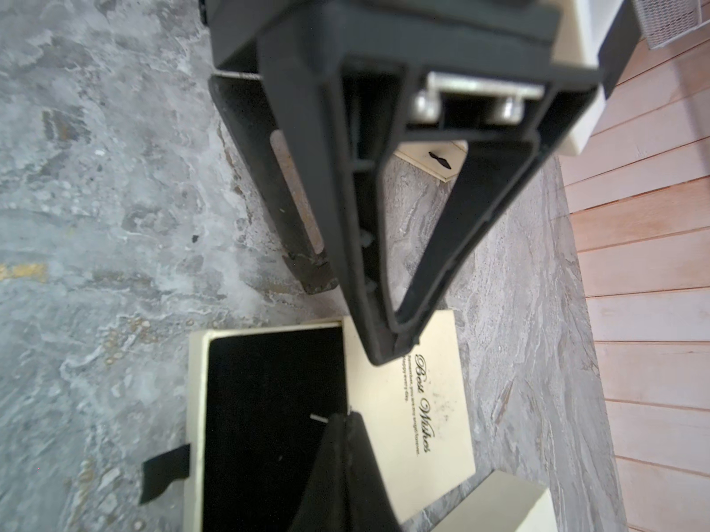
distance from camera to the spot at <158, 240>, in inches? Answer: 4.5
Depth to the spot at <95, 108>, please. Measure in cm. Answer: 11.0
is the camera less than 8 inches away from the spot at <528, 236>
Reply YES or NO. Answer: NO
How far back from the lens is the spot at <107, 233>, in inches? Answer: 4.2
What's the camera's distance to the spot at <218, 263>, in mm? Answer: 128
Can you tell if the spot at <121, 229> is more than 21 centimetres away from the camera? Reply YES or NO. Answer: NO
